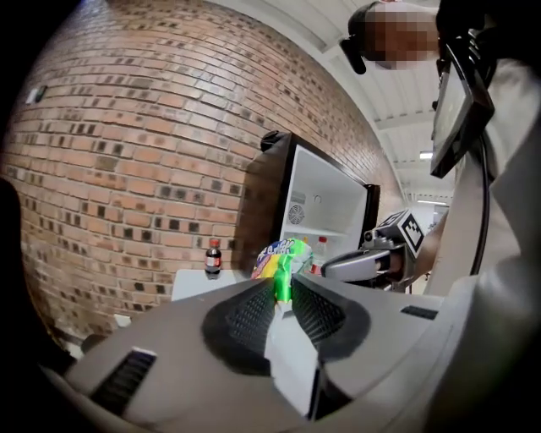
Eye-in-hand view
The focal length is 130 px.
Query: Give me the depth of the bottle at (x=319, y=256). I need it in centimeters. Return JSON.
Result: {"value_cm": 47.3}
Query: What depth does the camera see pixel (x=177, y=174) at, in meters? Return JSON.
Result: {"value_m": 0.385}
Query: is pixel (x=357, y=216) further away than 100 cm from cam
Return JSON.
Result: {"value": false}
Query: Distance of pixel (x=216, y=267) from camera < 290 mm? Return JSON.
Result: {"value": false}
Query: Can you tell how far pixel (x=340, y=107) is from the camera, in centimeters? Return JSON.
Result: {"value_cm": 87.9}
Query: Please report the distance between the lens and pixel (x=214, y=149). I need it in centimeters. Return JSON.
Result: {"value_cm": 44.2}
